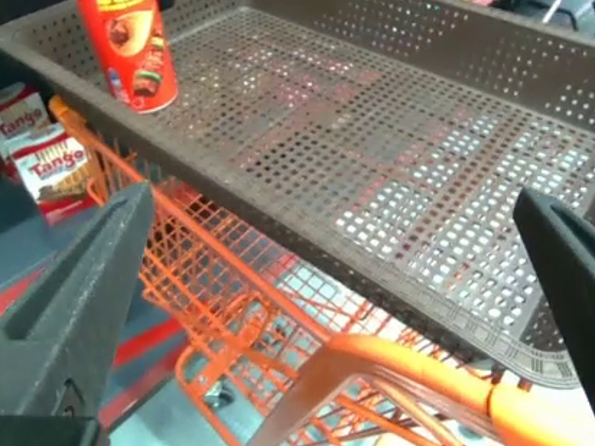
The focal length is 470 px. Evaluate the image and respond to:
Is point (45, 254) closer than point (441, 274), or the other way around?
point (441, 274)

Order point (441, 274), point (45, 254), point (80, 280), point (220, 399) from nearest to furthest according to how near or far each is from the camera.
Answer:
1. point (80, 280)
2. point (441, 274)
3. point (45, 254)
4. point (220, 399)

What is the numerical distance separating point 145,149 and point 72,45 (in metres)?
0.178

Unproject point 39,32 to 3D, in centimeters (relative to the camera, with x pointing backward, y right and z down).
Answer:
(-43.2, -23.6, -17.6)

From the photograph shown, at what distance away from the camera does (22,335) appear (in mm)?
78

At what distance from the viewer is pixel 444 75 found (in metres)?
0.501

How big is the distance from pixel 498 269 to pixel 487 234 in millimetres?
33

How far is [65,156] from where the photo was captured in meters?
0.633

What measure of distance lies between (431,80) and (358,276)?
1.016ft

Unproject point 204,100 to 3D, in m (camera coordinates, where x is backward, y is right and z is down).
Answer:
(-0.479, -0.093, -0.126)

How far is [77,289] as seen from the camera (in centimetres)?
8.6

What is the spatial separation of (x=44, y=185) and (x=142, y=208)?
61.2 centimetres

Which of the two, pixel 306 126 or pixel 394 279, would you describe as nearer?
pixel 394 279

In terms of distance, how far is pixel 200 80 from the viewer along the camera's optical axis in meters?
0.499

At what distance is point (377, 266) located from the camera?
26.7cm

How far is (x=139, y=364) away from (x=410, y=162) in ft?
2.847

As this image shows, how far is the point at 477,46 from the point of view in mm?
466

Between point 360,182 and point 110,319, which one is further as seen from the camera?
point 360,182

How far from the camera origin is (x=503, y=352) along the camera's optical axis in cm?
22.9

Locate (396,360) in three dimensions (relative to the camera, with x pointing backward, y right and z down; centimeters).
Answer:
(-24.4, 5.2, 7.1)

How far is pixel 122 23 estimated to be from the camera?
39.6cm

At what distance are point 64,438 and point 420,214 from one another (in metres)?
0.349

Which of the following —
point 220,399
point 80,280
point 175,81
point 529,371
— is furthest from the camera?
point 220,399
